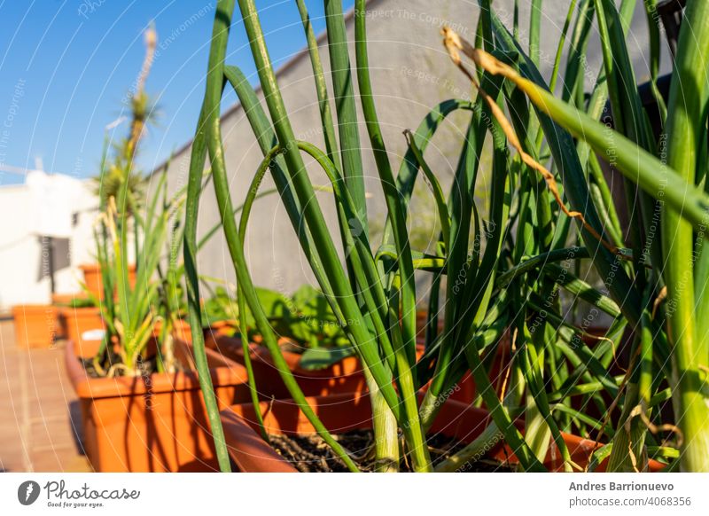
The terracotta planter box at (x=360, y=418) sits 100 cm from the camera.
